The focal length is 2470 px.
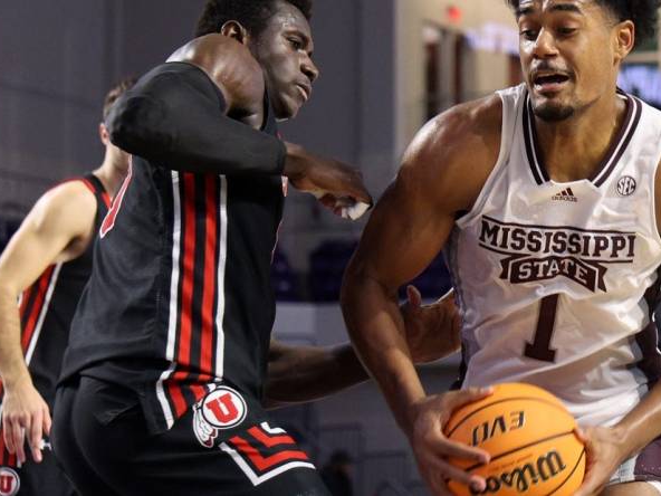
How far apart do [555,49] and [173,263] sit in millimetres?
1093

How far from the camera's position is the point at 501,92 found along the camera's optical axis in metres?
6.66

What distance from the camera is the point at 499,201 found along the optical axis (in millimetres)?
6285

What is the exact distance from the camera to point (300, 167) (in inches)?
235

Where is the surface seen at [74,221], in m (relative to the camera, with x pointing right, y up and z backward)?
(-0.87, 0.09, -8.41)

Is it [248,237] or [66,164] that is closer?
[248,237]

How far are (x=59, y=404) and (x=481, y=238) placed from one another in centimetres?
118

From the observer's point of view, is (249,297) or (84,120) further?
(84,120)

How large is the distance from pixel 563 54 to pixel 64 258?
2953 mm

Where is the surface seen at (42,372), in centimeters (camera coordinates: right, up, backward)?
(-100, -43, -856)

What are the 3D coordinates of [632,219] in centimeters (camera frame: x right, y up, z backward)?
(76, 7, -623)

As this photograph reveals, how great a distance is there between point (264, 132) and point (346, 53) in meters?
25.0

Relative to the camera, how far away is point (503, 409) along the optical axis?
558 centimetres

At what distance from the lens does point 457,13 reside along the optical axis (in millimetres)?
32603

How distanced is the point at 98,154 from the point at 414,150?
25171 millimetres

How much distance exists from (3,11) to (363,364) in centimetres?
2343

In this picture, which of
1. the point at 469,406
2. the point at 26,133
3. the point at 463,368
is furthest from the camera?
the point at 26,133

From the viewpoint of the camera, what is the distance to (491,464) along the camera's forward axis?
5493 mm

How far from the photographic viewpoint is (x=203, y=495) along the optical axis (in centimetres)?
564

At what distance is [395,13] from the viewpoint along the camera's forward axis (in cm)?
3063

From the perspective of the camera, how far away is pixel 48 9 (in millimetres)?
30238

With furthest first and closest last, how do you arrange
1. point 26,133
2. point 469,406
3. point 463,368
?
point 26,133 > point 463,368 > point 469,406

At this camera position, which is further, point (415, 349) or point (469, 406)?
point (415, 349)
